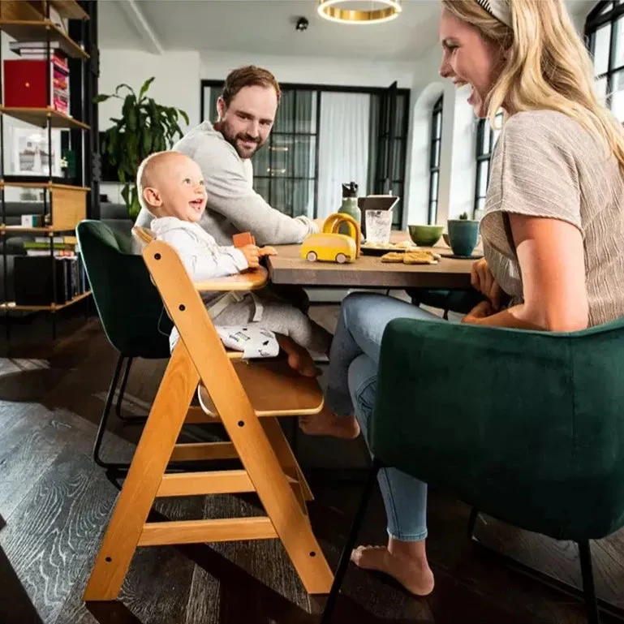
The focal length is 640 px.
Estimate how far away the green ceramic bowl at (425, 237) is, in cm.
190.6
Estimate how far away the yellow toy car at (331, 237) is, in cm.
133.6
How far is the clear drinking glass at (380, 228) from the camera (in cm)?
181.3
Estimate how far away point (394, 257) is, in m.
1.415
